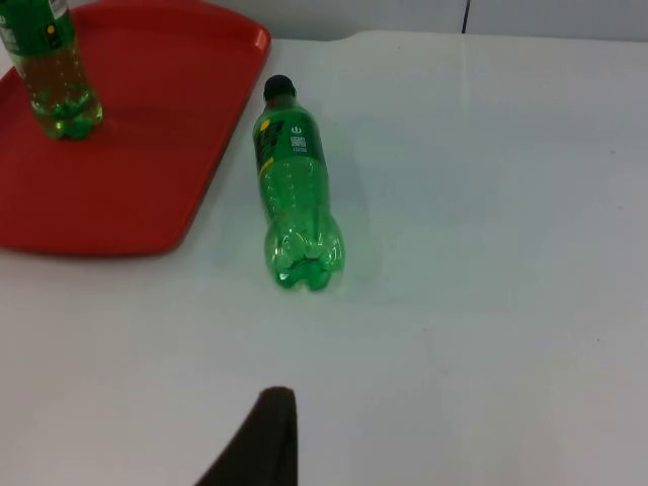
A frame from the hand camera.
(1) what move in the camera's directions, left/right, up/down and forward/back, gets the bottle at (305, 247) to where the tray at (174, 66) is?
A. right: 150 millimeters; up: 205 millimeters; forward: 227 millimeters
B. left: 150 millimeters; up: 205 millimeters; forward: 227 millimeters
C. left: 150 millimeters; down: 205 millimeters; forward: 227 millimeters
D. right: 150 millimeters; down: 205 millimeters; forward: 227 millimeters
Solution: B.
(2) Based on the image, is the bottle at (305, 247) more than 40 millimeters across?
A. Yes
B. No
Solution: A.
